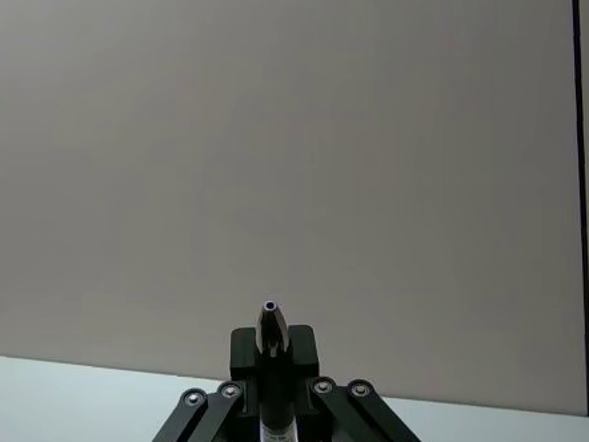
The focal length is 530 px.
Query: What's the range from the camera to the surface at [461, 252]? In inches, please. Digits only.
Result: 18.6
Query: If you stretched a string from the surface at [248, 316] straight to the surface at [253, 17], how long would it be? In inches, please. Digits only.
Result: 12.8
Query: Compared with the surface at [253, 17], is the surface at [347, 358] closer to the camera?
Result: nope
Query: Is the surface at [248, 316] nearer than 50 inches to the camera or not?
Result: yep
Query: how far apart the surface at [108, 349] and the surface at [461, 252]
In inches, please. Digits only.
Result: 19.7
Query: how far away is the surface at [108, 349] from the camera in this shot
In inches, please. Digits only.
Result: 28.5
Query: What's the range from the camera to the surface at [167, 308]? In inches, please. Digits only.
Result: 25.4
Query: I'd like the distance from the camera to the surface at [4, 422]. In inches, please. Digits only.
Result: 26.3
